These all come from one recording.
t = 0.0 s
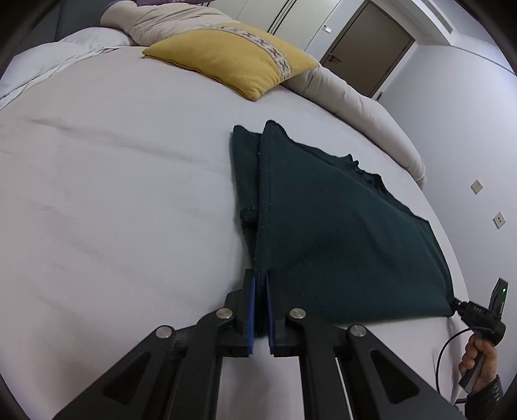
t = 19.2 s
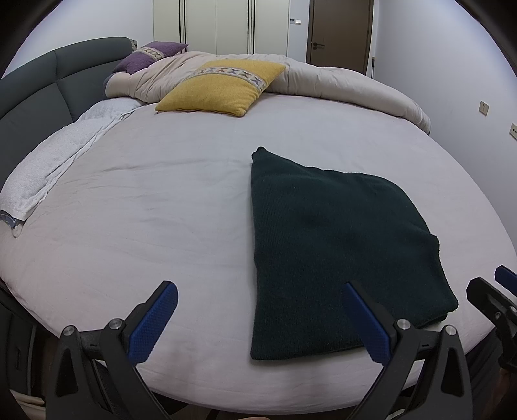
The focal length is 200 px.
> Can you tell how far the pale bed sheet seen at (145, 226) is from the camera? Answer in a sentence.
Seen from the camera, the pale bed sheet seen at (145, 226) lies at a depth of 24.9cm.
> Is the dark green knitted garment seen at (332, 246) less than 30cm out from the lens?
Yes.
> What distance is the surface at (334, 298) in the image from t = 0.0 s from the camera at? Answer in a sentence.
Judging by eye, the surface at (334, 298) in the image from t = 0.0 s is 14.5cm from the camera.
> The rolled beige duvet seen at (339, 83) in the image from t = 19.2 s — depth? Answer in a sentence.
The rolled beige duvet seen at (339, 83) in the image from t = 19.2 s sits 68.0cm from the camera.
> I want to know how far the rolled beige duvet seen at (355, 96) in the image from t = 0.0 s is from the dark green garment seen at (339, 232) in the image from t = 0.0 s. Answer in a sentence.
Between the rolled beige duvet seen at (355, 96) in the image from t = 0.0 s and the dark green garment seen at (339, 232) in the image from t = 0.0 s, the distance is 73.9cm.
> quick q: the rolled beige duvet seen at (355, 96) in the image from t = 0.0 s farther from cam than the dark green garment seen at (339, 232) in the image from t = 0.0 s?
Yes.
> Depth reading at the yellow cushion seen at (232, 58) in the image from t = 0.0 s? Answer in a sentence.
Along the camera's viewing axis, the yellow cushion seen at (232, 58) in the image from t = 0.0 s is 35.2cm out.
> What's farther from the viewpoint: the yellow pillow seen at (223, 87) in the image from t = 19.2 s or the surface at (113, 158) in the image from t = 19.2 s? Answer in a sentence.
Out of the yellow pillow seen at (223, 87) in the image from t = 19.2 s and the surface at (113, 158) in the image from t = 19.2 s, the one further from the camera is the yellow pillow seen at (223, 87) in the image from t = 19.2 s.
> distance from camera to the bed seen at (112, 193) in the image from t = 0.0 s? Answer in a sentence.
Seen from the camera, the bed seen at (112, 193) in the image from t = 0.0 s lies at a depth of 12.6cm.
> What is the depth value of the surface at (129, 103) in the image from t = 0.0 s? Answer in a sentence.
The photo places the surface at (129, 103) in the image from t = 0.0 s at a depth of 20.2cm.
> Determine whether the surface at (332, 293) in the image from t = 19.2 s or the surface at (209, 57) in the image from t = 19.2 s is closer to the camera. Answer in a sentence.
The nearer to the camera, of the surface at (332, 293) in the image from t = 19.2 s and the surface at (209, 57) in the image from t = 19.2 s, is the surface at (332, 293) in the image from t = 19.2 s.
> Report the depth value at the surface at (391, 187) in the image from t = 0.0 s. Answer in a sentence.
The camera sees the surface at (391, 187) in the image from t = 0.0 s at a depth of 45.5cm.
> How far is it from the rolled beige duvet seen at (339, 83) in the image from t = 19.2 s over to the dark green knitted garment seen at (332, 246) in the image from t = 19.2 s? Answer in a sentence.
The vector from the rolled beige duvet seen at (339, 83) in the image from t = 19.2 s to the dark green knitted garment seen at (332, 246) in the image from t = 19.2 s has a length of 87.0cm.
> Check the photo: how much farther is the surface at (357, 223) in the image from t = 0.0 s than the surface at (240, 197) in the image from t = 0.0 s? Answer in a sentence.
Relative to the surface at (240, 197) in the image from t = 0.0 s, the surface at (357, 223) in the image from t = 0.0 s is further back by 3.4cm.
